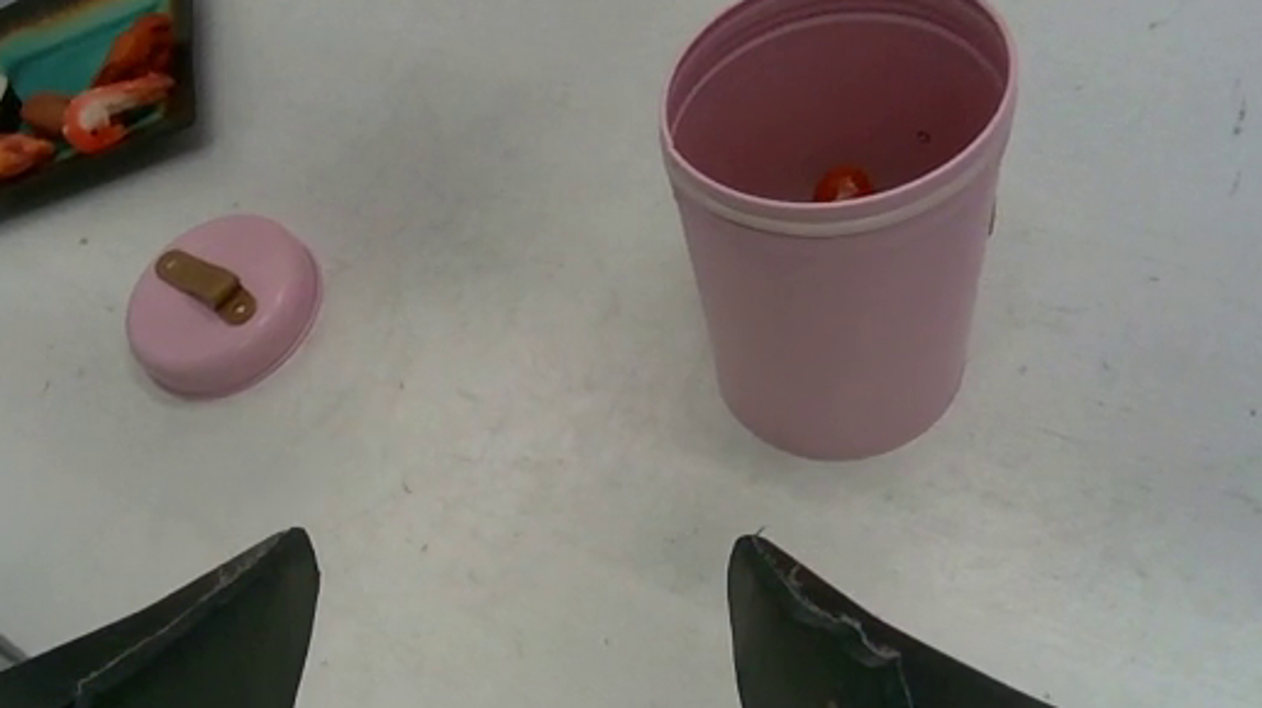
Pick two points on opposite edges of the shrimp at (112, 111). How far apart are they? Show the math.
Actual size ≈ 7.6 cm
Opposite edges: (63, 136), (173, 81)
Apparent size = sqrt((173 - 63)^2 + (136 - 81)^2) = 123 px
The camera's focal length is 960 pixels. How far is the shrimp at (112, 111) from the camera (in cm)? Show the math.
Depth = focal length * actual size / apparent size = 960 * 7.6 / 123 = 59.3 cm
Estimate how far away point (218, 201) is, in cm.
57.6
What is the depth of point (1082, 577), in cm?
35.3
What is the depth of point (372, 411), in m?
0.474
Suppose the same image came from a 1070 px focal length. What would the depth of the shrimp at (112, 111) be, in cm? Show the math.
Depth = focal length * actual size / apparent size = 1070 * 7.6 / 123 = 66.1 cm
